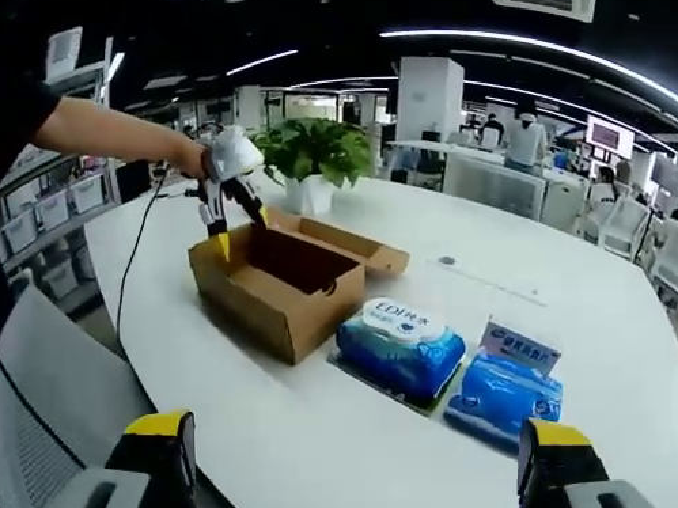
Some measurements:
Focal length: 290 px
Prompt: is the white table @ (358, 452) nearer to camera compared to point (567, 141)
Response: Yes

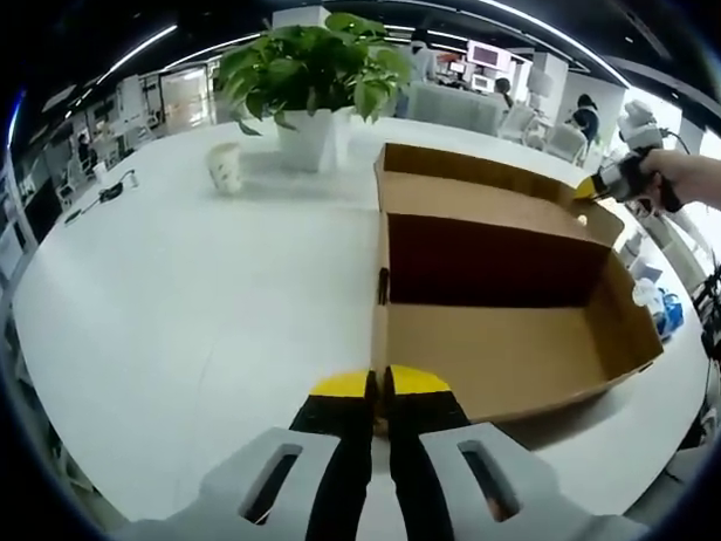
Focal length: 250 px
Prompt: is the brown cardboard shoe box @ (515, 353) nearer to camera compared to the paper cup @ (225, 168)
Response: Yes

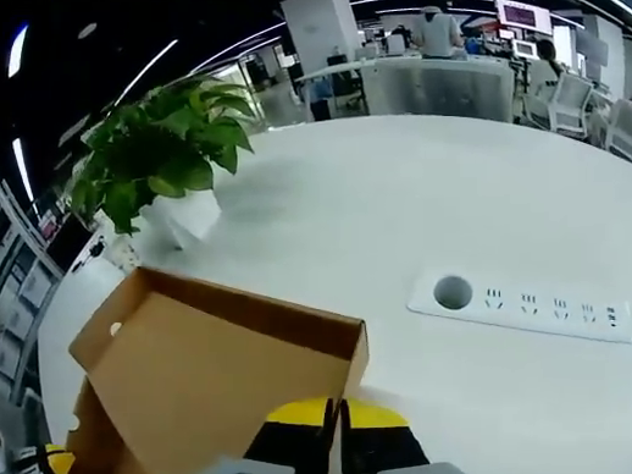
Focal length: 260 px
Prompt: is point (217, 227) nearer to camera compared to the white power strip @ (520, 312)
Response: No

